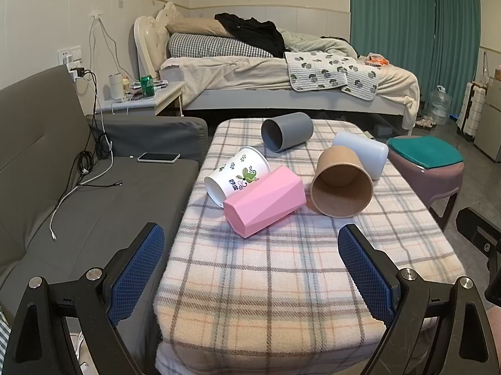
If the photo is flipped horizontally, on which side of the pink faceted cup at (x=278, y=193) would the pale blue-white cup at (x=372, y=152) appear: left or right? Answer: left
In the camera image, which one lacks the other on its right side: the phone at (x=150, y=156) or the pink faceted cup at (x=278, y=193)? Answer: the pink faceted cup
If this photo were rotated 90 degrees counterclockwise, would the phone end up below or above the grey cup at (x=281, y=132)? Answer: below
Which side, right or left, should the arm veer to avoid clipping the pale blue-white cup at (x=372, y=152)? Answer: left
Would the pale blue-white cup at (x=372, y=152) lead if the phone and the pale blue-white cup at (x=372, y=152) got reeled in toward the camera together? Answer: yes
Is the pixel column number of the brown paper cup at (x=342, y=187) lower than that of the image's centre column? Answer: no
